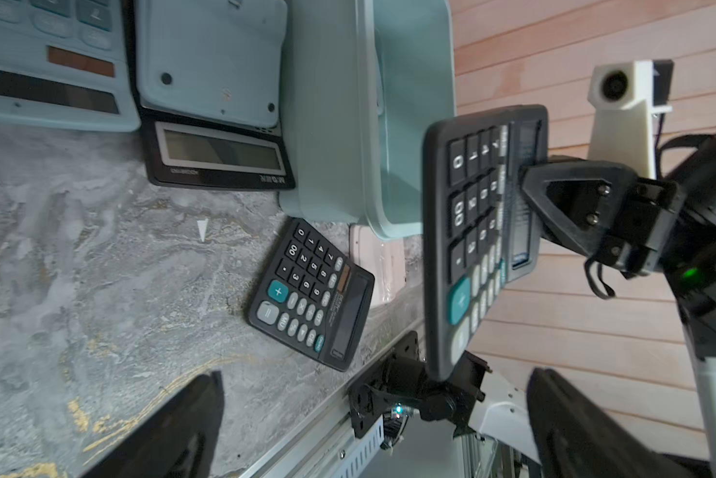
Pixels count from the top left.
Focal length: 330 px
Operator: Should the end effector go left or right so it's aligned with the blue calculator @ column 22, row 58?
[a] left
[b] right
Robot: [a]
Operator: The blue calculator @ column 22, row 58: still ahead of the fingertips after they advance 30 centimetres in the direction they face?
[a] No
[b] Yes
Robot: [a]
Operator: vertical offset of the blue calculator @ column 22, row 58 from the tool axis in the end effector's frame?
[a] up 7.1 centimetres
[b] down 7.1 centimetres
Robot: [a]
